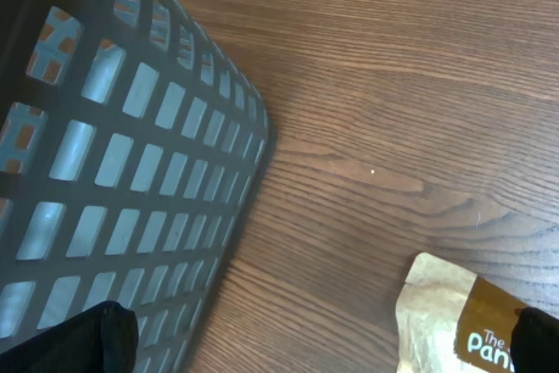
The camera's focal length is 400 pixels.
The side of the gripper that the dark grey slotted plastic basket @ (x=104, y=134) is on is the left.
Aiming the end effector at the dark grey slotted plastic basket @ (x=104, y=134) requires, in the camera image, a move up.
Along where the gripper points, the separation between its tips and the dark grey slotted plastic basket @ (x=104, y=134) is 97 mm.
